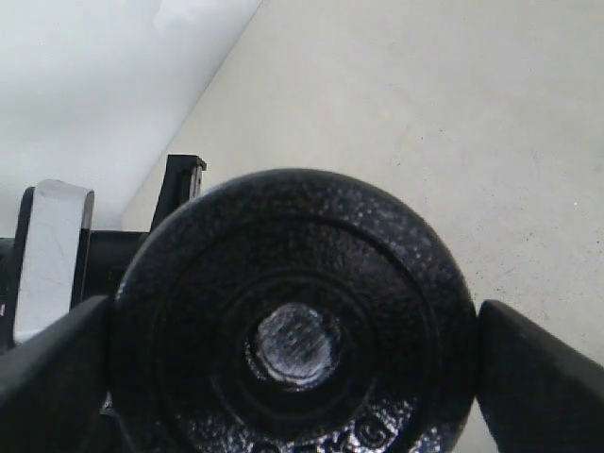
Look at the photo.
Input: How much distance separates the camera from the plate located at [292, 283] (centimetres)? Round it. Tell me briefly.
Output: It's about 10 centimeters away.
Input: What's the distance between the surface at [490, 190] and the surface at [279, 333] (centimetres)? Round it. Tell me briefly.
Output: Estimated: 28 centimeters.
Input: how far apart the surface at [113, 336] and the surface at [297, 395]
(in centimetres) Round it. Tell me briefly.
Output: About 5 centimeters apart.
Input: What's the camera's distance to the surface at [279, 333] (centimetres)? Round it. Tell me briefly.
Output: The depth is 10 centimeters.
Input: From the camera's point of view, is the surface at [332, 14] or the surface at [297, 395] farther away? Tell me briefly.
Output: the surface at [332, 14]
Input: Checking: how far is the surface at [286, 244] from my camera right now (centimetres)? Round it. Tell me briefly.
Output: It's about 10 centimeters away.
